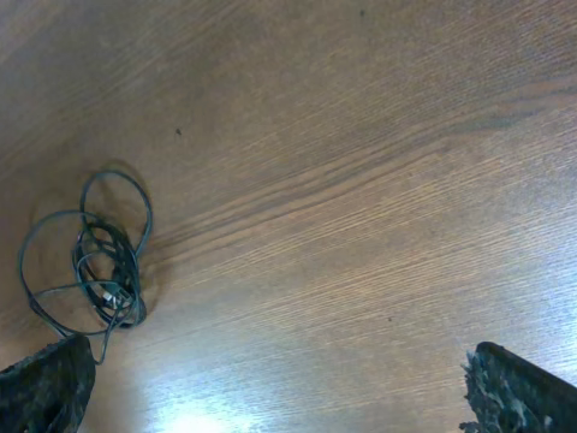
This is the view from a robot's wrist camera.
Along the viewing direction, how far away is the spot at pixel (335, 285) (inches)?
About 13.1 inches.
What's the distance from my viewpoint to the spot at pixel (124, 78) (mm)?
About 365 millimeters.
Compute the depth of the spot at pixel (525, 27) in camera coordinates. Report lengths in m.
About 0.262 meters.
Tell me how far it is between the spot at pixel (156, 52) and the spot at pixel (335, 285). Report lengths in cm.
About 26.2 centimeters.
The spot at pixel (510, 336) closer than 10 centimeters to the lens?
No.
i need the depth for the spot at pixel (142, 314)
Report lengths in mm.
About 402 millimeters.
